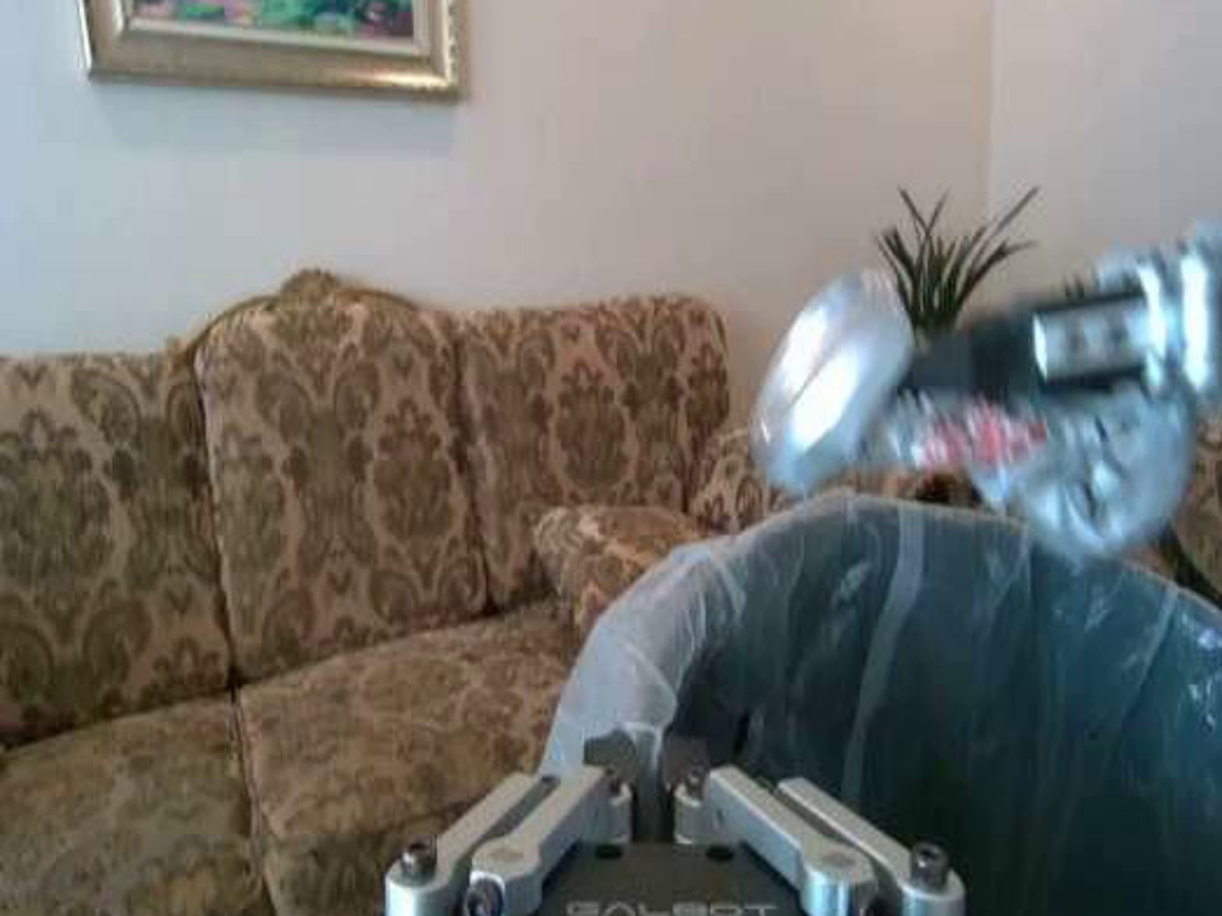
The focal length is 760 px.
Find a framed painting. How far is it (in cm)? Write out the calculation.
Pixel: (300, 12)
Edges: (82, 16), (454, 16)
Size in pixels = 454 − 82 = 372 px
True size ≈ 78.1 cm
Distance = focal length × true size ÷ size in pixels = 760 × 78.1 ÷ 372 = 159.6 cm
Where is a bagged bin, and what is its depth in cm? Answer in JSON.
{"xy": [1125, 772], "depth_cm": 28.4}
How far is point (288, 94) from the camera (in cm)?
174.5
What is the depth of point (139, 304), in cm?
162.4
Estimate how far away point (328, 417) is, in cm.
155.4
